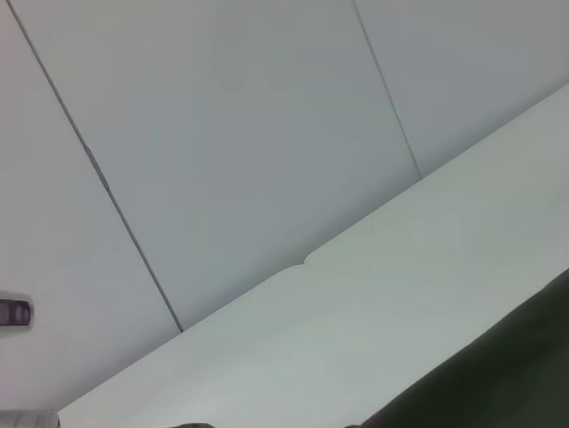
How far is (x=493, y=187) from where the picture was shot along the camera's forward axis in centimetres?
85.4

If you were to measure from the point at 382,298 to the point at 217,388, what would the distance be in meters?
0.169

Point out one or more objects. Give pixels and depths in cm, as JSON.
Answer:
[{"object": "pale panelled wall", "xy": [203, 120], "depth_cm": 88.4}]

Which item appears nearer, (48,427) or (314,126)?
(48,427)

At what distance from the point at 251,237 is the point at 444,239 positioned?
251 mm

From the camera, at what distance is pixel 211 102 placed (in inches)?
34.95

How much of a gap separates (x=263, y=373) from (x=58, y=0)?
1.434 feet

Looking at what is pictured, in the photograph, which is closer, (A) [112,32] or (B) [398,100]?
(A) [112,32]

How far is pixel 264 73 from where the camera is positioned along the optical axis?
920 millimetres

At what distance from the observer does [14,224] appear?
2.575 feet

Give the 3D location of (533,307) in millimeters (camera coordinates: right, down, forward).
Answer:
(181, 68, 553)

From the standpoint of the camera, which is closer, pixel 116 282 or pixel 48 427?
pixel 48 427

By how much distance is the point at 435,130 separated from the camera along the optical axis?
3.463ft

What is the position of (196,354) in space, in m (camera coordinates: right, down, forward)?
(-0.089, 0.141, 0.768)

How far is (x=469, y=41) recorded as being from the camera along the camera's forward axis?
1.065 m

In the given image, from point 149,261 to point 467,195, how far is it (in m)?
0.367

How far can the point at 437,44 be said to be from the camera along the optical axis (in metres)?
1.042

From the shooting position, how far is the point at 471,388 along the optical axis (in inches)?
19.18
